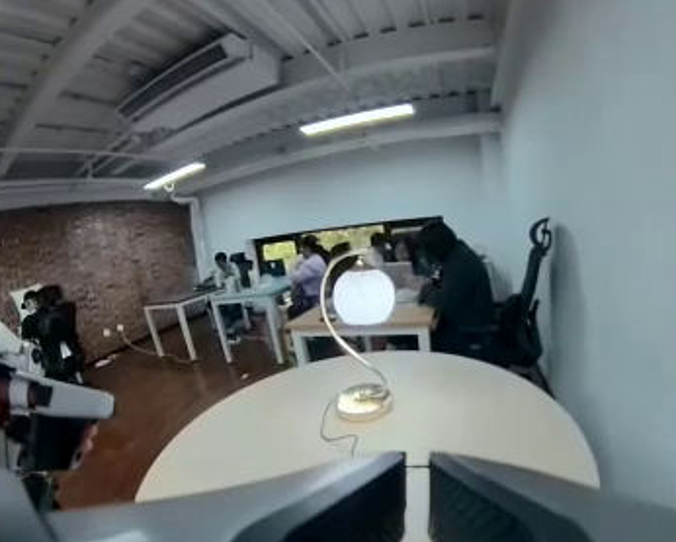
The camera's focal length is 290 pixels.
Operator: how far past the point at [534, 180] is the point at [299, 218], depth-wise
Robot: 3.05 meters.
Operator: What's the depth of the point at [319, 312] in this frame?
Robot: 1.76 meters.
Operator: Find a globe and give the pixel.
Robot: [364, 298]
